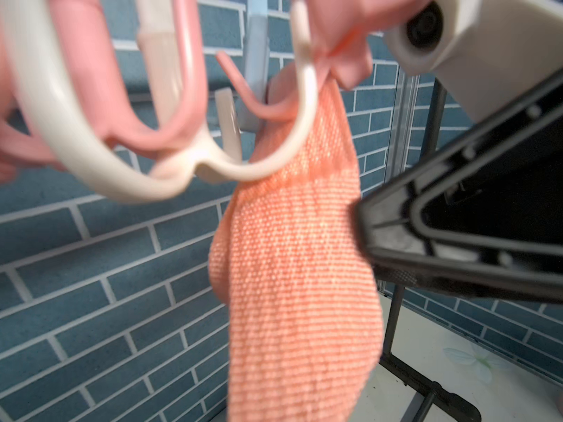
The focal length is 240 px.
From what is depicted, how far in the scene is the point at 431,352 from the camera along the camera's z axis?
1.751 feet

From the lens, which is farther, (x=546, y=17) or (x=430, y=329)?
(x=430, y=329)

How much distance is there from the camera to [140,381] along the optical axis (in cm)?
31.1

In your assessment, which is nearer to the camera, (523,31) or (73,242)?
(523,31)

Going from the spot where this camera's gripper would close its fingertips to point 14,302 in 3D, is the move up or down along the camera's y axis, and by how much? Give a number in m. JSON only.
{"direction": "down", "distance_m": 0.026}

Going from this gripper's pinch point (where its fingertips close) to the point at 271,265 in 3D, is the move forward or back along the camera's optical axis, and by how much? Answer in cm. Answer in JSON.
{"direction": "back", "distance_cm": 2.7}

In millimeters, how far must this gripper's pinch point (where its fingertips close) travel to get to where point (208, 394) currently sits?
417

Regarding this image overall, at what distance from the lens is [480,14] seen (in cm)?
8.4

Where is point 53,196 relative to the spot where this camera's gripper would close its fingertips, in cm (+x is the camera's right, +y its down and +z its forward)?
(-21.0, -6.9, 12.1)

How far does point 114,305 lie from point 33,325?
0.232 ft

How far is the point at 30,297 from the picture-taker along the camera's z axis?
0.214 metres

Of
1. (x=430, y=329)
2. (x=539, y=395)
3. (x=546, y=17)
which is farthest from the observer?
(x=430, y=329)

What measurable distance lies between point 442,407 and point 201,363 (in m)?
0.438

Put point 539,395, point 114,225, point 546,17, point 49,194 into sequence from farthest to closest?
point 539,395
point 114,225
point 49,194
point 546,17

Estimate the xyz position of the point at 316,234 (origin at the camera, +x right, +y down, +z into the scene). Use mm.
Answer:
(10, 7, 68)

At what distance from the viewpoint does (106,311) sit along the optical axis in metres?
0.262

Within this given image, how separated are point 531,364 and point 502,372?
11.1cm

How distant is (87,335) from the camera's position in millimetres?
254

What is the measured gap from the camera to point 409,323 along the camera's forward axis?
1.987ft

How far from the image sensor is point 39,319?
222 mm

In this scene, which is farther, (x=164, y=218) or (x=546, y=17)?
(x=164, y=218)

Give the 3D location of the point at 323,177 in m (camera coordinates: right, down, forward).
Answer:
(0.013, -0.009, 0.075)

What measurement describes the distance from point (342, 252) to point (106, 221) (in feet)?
0.881

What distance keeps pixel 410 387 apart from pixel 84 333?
0.557 metres

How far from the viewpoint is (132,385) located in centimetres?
30.3

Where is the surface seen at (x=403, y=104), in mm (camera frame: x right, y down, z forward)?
(280, -227, 581)

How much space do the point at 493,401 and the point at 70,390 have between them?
0.685 metres
